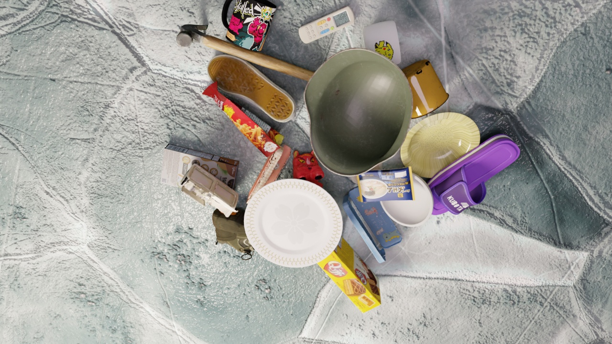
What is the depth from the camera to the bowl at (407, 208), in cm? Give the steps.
Edges: (392, 220), (428, 186)
Physical span across the line of sight ≈ 12.3 cm
Span in pixels = √((428 − 392)² + (220 − 186)²) = 50 px
Focal length ≈ 440 px
Depth = focal length × physical span / span in pixels = 440 × 12.3 / 50 = 108.2 cm
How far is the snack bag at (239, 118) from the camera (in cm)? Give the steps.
Edges: (210, 84), (277, 149)
Physical span across the line of sight ≈ 21.7 cm
Span in pixels = √((277 − 210)² + (149 − 84)²) = 93 px
Depth = focal length × physical span / span in pixels = 440 × 21.7 / 93 = 102.7 cm
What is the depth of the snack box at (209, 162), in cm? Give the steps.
Edges: (162, 163), (235, 178)
Physical span across the line of sight ≈ 19.2 cm
Span in pixels = √((235 − 162)² + (178 − 163)²) = 75 px
Depth = focal length × physical span / span in pixels = 440 × 19.2 / 75 = 112.6 cm
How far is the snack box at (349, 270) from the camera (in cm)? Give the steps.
Edges: (332, 252), (379, 305)
Physical span across the line of sight ≈ 19.2 cm
Span in pixels = √((379 − 332)² + (305 − 252)²) = 71 px
Depth = focal length × physical span / span in pixels = 440 × 19.2 / 71 = 119.0 cm
